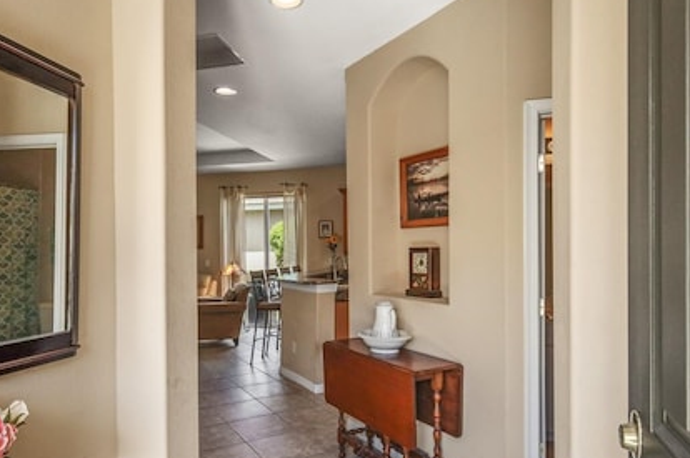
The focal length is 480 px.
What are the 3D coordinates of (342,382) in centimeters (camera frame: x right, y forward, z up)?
(-2, 295, -97)

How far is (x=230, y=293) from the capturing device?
6.82 meters

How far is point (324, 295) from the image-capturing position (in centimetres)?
460

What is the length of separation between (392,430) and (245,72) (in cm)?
280

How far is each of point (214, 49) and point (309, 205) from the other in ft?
18.9

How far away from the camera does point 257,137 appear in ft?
20.0

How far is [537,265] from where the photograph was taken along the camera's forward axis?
2.34 m

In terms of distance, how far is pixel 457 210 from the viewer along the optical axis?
2.61m

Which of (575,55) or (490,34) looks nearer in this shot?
(575,55)

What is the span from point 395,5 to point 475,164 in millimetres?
1002

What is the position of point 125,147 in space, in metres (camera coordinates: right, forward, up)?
(-0.68, 1.43, 0.25)

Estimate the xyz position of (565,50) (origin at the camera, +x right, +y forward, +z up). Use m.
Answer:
(0.52, 1.20, 0.42)

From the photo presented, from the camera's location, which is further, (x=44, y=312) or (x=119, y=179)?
(x=119, y=179)

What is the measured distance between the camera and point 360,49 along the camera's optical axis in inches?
130

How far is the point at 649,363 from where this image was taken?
2.47 ft

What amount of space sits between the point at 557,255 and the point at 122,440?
1.38 meters

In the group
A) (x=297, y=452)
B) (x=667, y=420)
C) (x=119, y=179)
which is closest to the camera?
(x=667, y=420)

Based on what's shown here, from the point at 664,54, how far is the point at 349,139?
2.87 metres

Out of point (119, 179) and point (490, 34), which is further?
point (490, 34)

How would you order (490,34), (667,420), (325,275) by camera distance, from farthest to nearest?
(325,275), (490,34), (667,420)

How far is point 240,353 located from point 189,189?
5.18m

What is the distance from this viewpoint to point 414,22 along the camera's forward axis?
115 inches

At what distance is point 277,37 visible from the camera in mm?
3109
